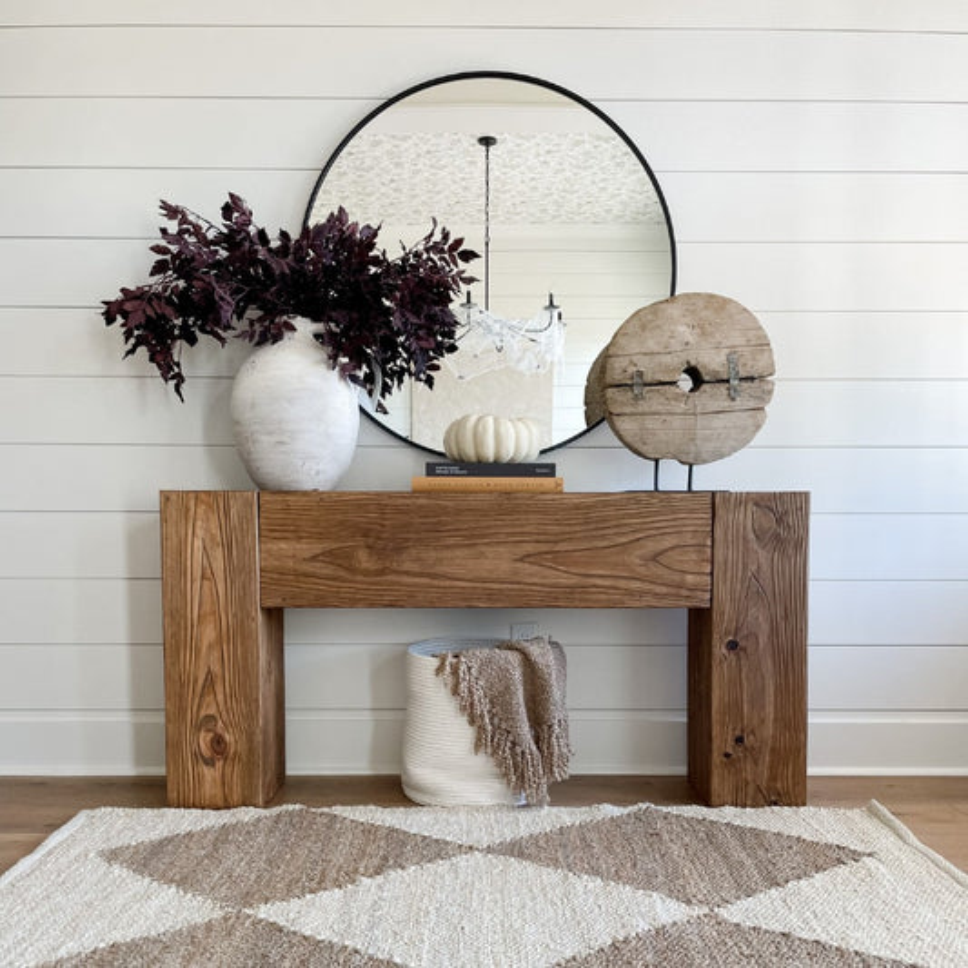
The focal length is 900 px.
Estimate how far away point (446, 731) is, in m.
1.81
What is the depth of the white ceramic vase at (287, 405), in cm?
180.6
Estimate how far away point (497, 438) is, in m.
1.89
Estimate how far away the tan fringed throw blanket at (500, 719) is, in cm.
179.5
